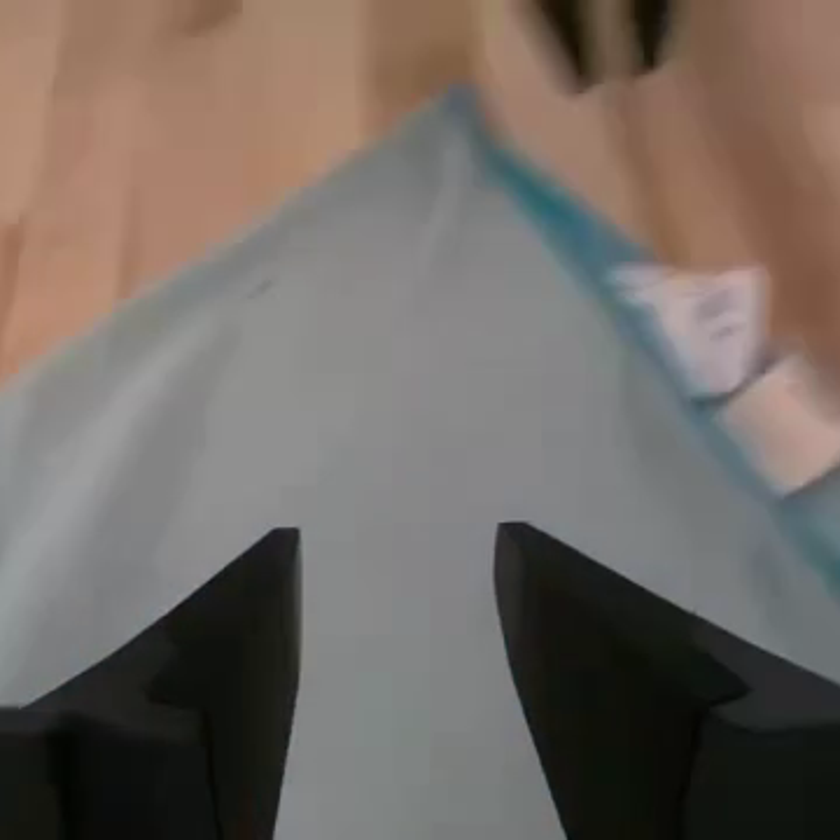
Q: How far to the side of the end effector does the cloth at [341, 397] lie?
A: Left: 0.006 m.
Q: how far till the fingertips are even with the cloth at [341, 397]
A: 0.110 m.
